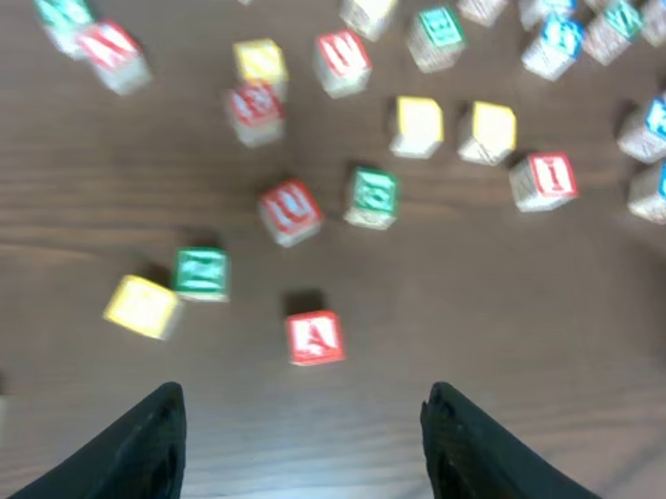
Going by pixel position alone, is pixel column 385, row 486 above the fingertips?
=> no
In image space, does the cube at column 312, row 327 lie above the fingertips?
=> yes
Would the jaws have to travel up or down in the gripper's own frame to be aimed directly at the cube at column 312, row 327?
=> down
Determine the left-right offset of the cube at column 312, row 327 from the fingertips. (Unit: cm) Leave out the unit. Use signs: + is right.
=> +0.7
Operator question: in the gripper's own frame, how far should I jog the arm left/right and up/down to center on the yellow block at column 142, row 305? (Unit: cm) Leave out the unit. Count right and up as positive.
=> (-9.8, -8.0)
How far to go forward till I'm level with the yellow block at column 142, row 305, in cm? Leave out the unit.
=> 16.3
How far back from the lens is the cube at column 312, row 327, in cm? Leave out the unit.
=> 28.5
